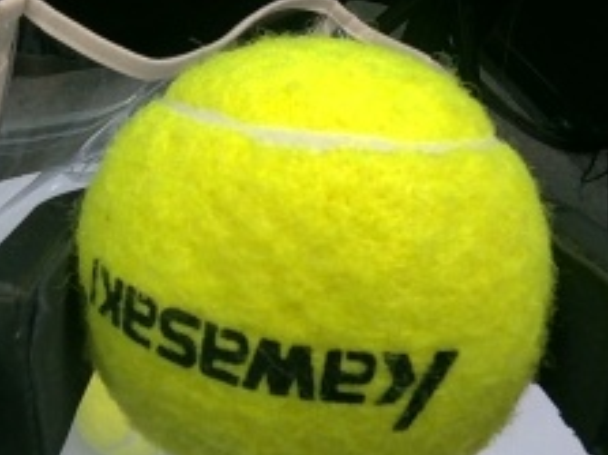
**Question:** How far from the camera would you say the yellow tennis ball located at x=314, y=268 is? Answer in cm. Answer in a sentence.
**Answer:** The z-distance from the camera to the yellow tennis ball located at x=314, y=268 is 6.2 cm.

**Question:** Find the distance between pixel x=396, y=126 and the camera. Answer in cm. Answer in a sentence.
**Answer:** Pixel x=396, y=126 lies at roughly 6.8 cm from the camera.

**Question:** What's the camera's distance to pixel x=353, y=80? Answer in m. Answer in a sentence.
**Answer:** Along the camera's viewing axis, pixel x=353, y=80 is 0.072 m out.

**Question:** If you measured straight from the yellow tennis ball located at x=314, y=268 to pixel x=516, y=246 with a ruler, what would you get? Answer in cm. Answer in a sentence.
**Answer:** The actual distance between the yellow tennis ball located at x=314, y=268 and pixel x=516, y=246 is close to 2.6 cm.

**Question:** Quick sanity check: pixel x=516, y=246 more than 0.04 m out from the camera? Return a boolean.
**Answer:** true

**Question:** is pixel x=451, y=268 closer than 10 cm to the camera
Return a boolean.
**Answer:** true

